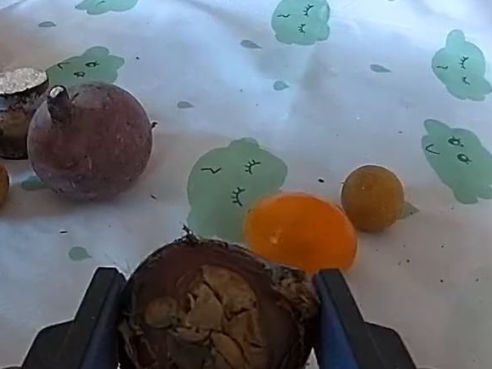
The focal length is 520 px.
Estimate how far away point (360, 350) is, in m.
0.083
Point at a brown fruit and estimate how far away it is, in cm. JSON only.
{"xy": [215, 326], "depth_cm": 9.5}
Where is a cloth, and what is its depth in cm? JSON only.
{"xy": [285, 50], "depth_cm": 33.1}
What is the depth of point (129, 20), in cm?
36.3
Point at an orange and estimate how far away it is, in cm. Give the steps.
Pixel: (291, 227)
Opposite edges: (247, 214), (356, 247)
Apparent size = sqrt((356 - 247)^2 + (247 - 214)^2) = 114 px
Physical size: about 4.1 cm
Depth = focal length * physical size / apparent size = 520 * 4.1 / 114 = 18.7 cm
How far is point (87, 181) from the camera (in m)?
0.195
